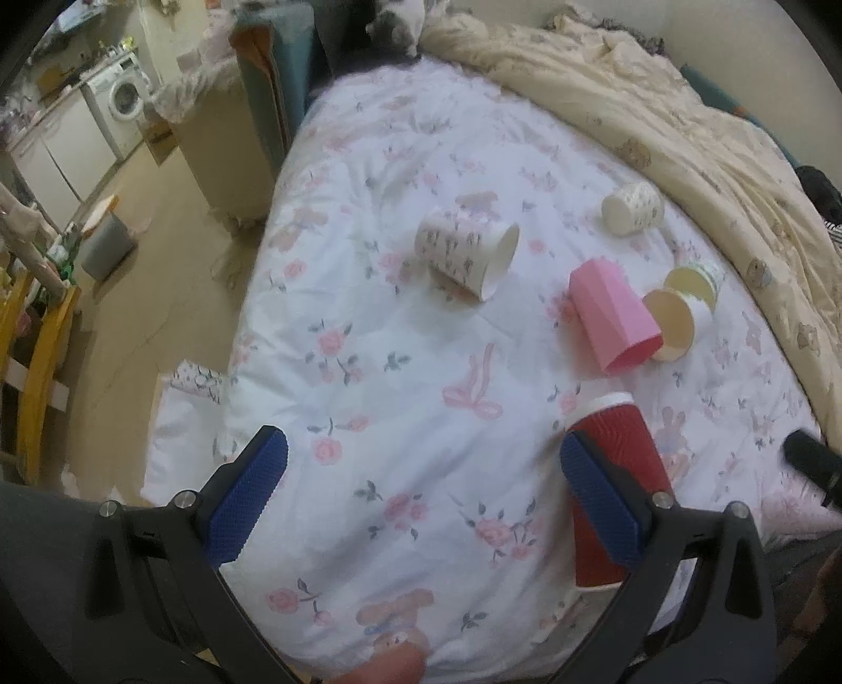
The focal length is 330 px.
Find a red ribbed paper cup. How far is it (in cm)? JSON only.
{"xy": [629, 439], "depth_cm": 17.4}
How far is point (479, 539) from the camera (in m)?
0.190
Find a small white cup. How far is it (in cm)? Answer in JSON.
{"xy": [632, 207], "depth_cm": 31.1}
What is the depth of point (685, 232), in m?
0.348
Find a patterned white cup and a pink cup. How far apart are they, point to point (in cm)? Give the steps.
Patterned white cup: pixel (466, 250), depth ≈ 24.3 cm
Pink cup: pixel (613, 321), depth ≈ 23.1 cm
Difference in the image plane ≈ 13.3 cm
Depth difference = 24.3 − 23.1 = 1.2 cm
Distance = √(difference in the image plane² + depth difference²) = √(13.3² + 1.2²) = 13.4 cm
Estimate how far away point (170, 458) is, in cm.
47.8
